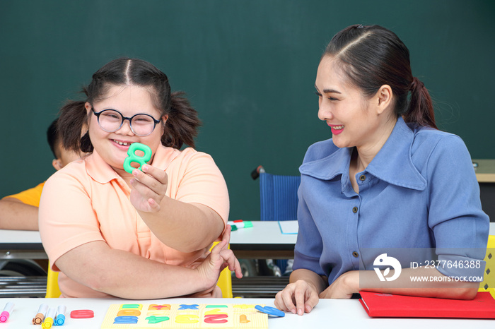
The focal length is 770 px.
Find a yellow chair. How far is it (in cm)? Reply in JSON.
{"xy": [56, 291], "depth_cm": 186.2}
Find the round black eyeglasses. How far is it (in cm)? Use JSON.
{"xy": [118, 118], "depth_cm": 165.6}
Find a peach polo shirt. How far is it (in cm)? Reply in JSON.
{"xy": [114, 213], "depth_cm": 167.9}
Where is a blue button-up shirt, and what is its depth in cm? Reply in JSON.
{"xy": [391, 204], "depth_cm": 170.5}
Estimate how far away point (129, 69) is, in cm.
169.6
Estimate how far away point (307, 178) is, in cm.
183.4
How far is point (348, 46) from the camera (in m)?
1.730
